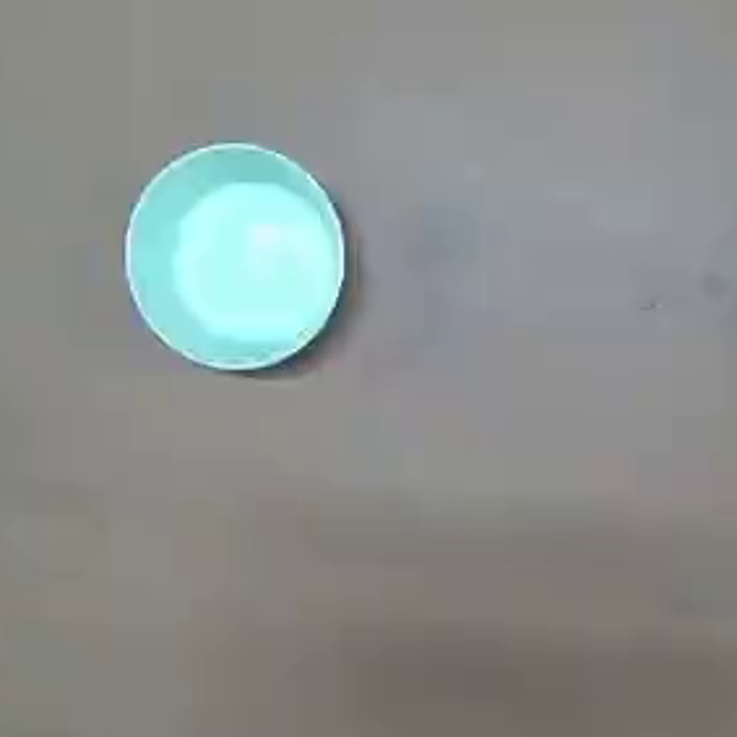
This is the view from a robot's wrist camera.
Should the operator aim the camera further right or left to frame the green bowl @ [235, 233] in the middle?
left
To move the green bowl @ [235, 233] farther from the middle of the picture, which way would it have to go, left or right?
left
